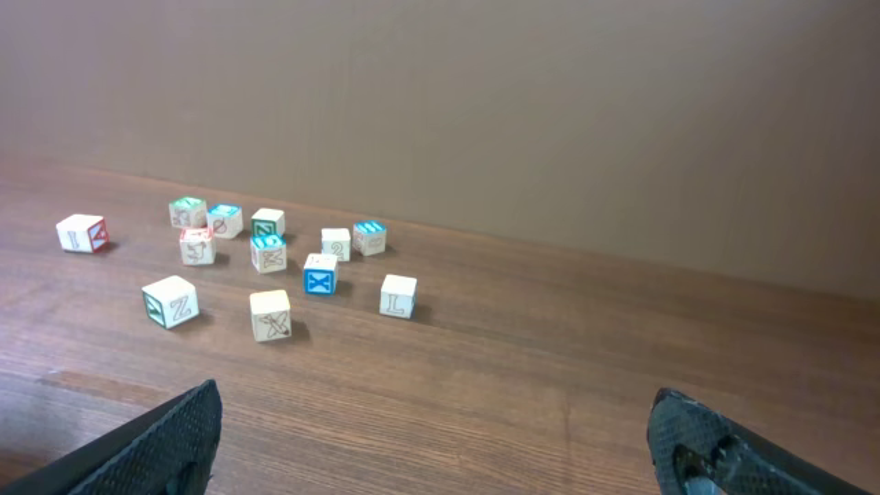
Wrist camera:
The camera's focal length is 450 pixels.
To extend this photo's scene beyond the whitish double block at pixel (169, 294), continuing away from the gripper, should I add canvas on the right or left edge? left
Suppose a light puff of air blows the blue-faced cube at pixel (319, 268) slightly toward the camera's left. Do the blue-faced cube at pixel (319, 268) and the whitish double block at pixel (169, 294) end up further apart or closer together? closer together
